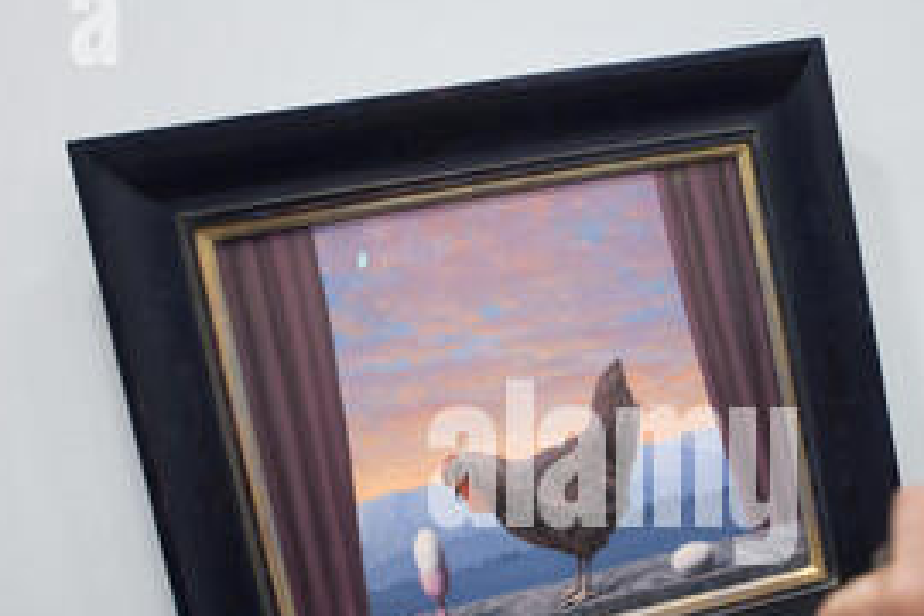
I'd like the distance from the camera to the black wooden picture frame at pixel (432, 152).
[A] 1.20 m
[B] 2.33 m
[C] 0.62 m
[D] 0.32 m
[A]
